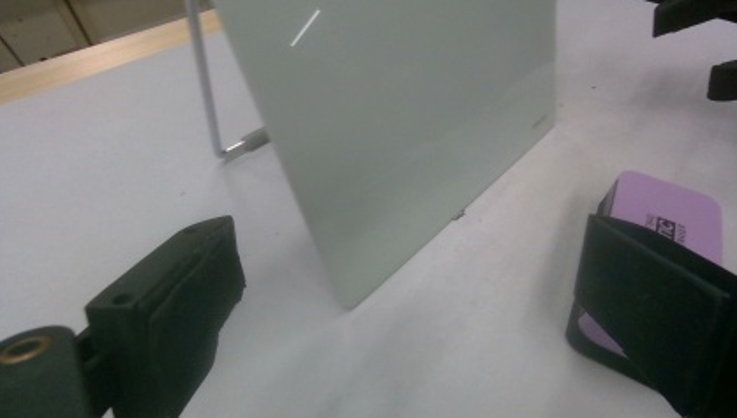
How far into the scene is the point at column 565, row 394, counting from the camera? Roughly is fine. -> 16 cm
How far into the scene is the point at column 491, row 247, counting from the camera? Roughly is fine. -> 21 cm
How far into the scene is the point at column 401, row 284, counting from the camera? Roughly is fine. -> 20 cm
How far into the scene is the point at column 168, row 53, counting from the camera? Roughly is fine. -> 35 cm
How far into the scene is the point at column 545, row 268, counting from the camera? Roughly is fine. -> 21 cm
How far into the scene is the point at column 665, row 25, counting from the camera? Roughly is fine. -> 28 cm
